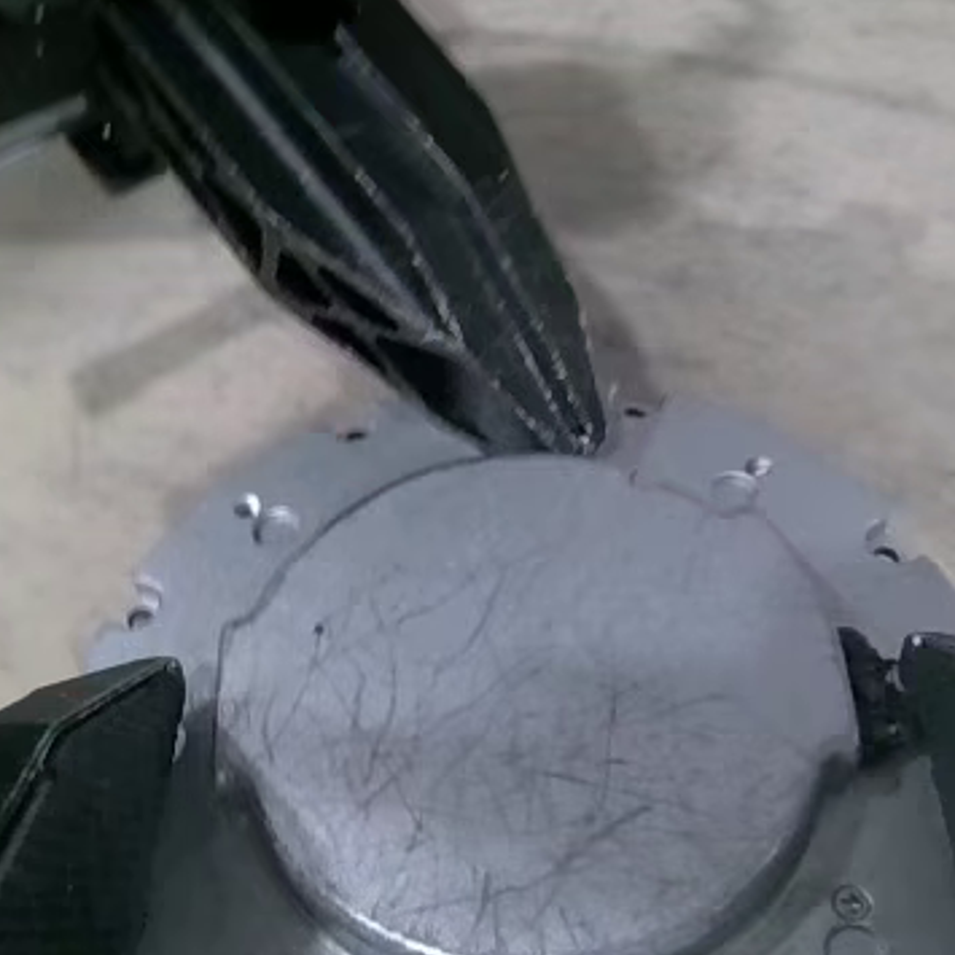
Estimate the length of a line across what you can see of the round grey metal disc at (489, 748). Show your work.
Real span ≈ 5.7 cm
Edge pixels: (283, 858), (808, 579)
Apparent span = sqrt((808 - 283)^2 + (858 - 579)^2) = 595 px
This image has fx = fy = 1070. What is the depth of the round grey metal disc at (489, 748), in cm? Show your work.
Distance = focal length * real span / apparent span = 1070 * 5.7 / 595 = 10.3 cm
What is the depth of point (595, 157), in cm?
22.8
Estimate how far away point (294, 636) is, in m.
0.105
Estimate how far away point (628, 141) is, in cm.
23.0
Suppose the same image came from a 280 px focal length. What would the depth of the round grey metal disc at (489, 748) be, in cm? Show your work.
Distance = focal length * real span / apparent span = 280 * 5.7 / 595 = 2.7 cm
